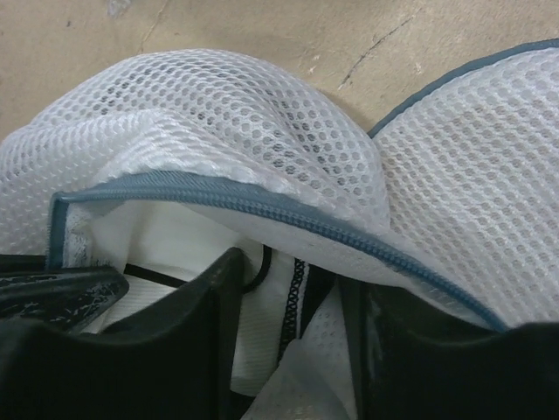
Which is at less depth: point (407, 312) or point (513, 233)?
=> Point (407, 312)
Depth to point (16, 150), please. Roughly is fine.
=> Roughly 0.13 m
For this image, determine the depth of point (266, 382). Roughly is fine.
=> Roughly 0.14 m
From this vantage point, how far off is point (320, 220)? Roughly is fine.
=> Roughly 0.09 m
Length of the straight line joining point (407, 312) and point (507, 161)? Roughly is fine.
=> Roughly 0.07 m
Please verify whether the lens is less than 0.071 m from point (507, 161). Answer yes or no.
=> No
